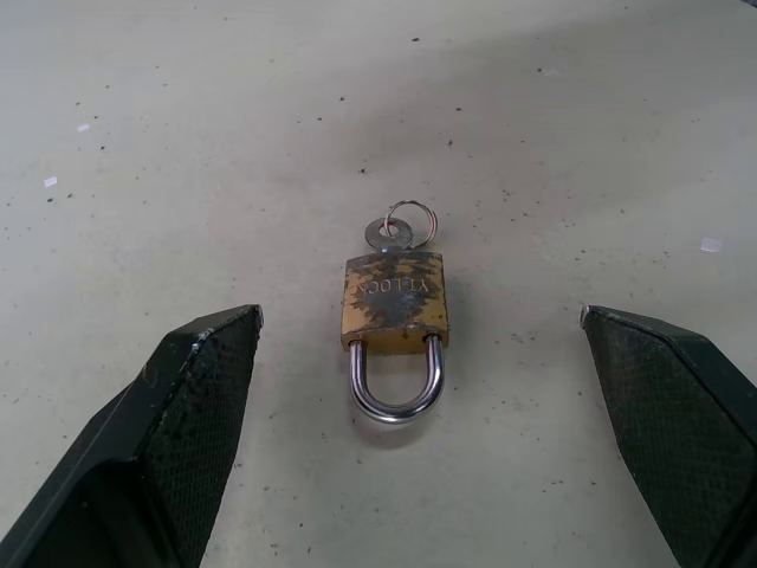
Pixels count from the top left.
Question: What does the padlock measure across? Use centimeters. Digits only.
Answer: 2.2

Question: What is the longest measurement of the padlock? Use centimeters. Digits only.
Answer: 3.8

